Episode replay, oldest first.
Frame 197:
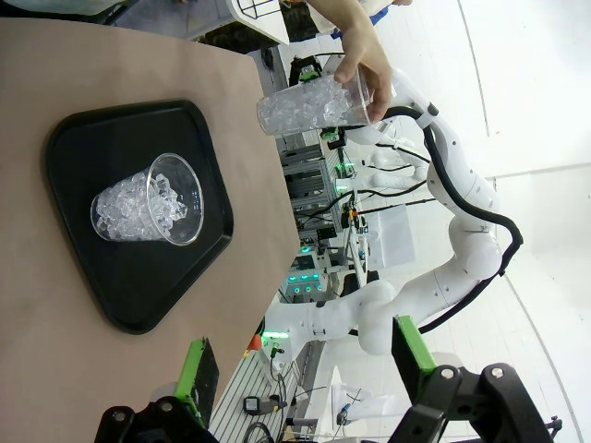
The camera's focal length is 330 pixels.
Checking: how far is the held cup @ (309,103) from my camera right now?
approx. 40.9 cm
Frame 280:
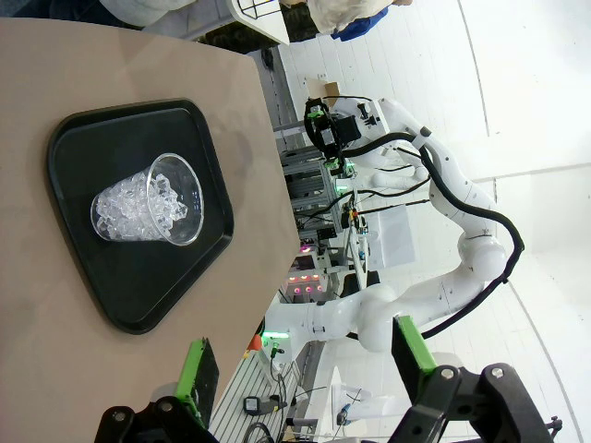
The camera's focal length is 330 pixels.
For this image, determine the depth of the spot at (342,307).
approx. 93.7 cm
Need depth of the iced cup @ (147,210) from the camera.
approx. 28.4 cm
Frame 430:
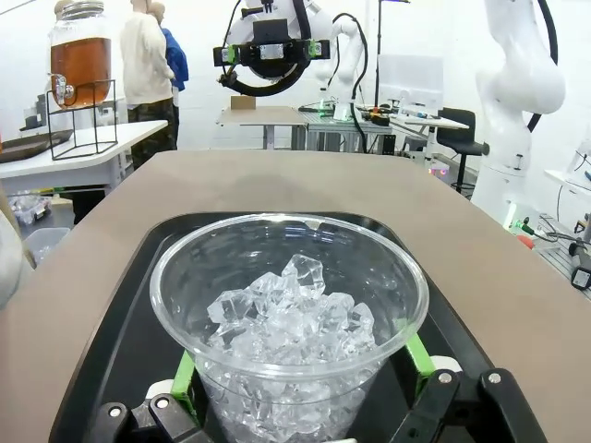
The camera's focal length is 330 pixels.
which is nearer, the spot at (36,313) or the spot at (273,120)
the spot at (36,313)
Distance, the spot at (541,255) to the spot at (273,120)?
approx. 195.9 cm
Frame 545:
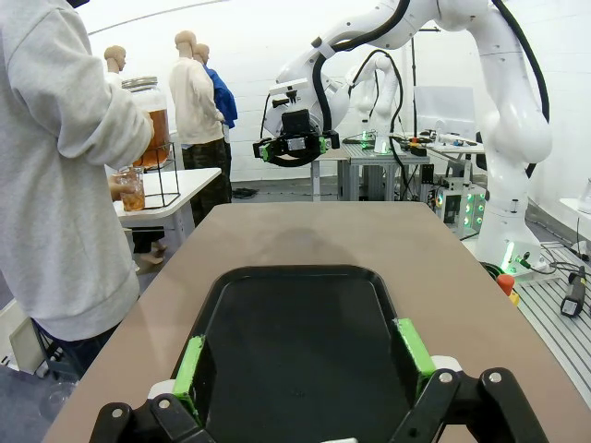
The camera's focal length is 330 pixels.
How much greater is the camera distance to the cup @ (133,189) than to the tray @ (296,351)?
approx. 46.4 cm
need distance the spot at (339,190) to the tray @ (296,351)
approx. 282.5 cm
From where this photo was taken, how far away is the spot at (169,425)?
approx. 9.0 cm
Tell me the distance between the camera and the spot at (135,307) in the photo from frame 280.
approx. 37.1 cm
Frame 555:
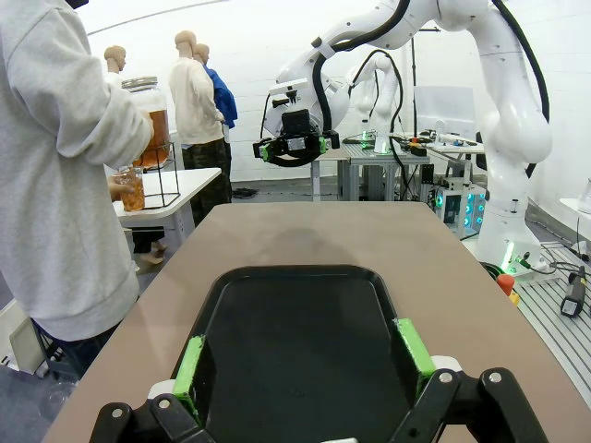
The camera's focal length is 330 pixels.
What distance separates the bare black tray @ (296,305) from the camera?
approx. 48.7 cm
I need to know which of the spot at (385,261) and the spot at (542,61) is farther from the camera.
the spot at (542,61)
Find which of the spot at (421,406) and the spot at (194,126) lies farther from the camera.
the spot at (194,126)
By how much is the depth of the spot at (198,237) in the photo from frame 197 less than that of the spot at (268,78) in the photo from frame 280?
313.0 cm
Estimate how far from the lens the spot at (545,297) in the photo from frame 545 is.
approx. 65.1 cm
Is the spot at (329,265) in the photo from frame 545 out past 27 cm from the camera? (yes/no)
yes
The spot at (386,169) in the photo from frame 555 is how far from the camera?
approx. 251.5 cm
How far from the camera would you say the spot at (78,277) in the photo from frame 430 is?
approx. 26.7 cm
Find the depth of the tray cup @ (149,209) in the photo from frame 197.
approx. 27.8 cm
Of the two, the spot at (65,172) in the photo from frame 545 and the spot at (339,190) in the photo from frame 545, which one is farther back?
the spot at (339,190) in the photo from frame 545
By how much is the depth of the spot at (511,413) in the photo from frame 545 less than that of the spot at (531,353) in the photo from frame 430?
13.9 cm
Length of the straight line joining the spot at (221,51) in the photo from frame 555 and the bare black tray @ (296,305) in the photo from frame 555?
approx. 376.3 cm
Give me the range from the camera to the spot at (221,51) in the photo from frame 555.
approx. 334.2 cm
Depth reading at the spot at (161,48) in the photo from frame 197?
approx. 44.5 cm
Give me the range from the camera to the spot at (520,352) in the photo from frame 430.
approx. 22.0 cm
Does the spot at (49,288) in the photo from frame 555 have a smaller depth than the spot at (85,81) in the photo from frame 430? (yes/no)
yes
